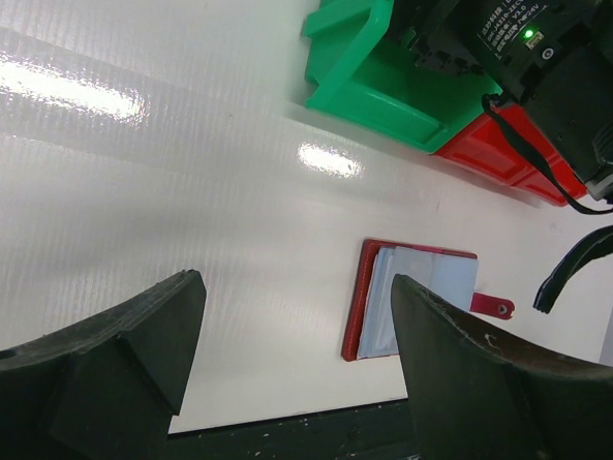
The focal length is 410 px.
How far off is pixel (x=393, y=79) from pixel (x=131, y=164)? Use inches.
8.1

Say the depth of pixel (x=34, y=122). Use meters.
0.197

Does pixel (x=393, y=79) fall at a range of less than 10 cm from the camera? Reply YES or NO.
NO

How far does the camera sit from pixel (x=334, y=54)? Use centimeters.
24.2

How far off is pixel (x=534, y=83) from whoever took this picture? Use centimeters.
18.9

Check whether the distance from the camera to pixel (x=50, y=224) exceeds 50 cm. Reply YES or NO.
NO

